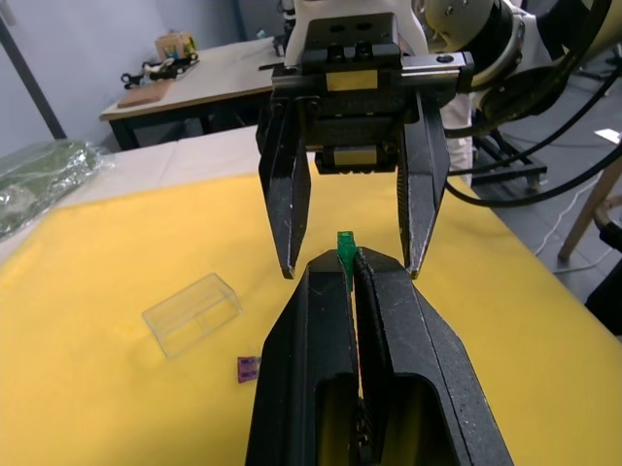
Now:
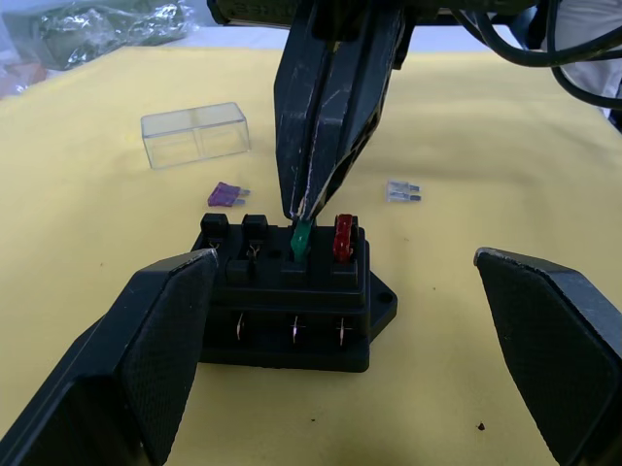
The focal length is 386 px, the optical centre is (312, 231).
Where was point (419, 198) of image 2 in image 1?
hidden
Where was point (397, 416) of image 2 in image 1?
out of view
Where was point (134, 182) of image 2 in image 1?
[159, 376]
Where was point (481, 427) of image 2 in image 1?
out of view
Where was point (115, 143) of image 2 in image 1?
[115, 337]
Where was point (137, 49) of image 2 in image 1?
[66, 209]
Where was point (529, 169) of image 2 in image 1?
[452, 271]
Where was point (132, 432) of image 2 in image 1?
on the gripper
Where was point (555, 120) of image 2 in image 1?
[452, 215]
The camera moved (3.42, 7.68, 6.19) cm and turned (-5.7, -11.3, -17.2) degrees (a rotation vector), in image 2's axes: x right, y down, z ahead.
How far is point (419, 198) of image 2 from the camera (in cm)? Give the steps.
In image 1: hidden, so can't triangulate
Depth ≈ 19.7 cm
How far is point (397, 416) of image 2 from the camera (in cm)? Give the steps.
In image 1: out of view, so can't triangulate
Depth ≈ 11.1 cm
